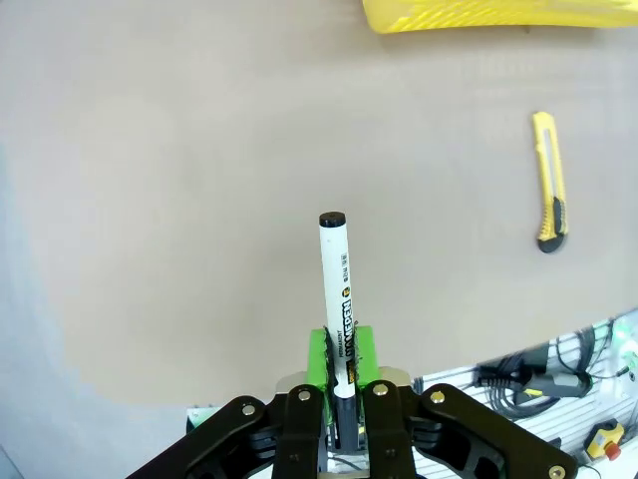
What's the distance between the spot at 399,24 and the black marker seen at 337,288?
21.7 centimetres
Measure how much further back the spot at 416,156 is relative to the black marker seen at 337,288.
18.4 centimetres
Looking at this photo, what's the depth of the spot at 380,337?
36.8 centimetres
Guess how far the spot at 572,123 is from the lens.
29.3 centimetres
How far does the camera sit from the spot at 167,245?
34.7 centimetres
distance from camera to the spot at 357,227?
33.4 centimetres
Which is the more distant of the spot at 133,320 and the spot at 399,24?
The spot at 133,320
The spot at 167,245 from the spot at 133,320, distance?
11.0 centimetres
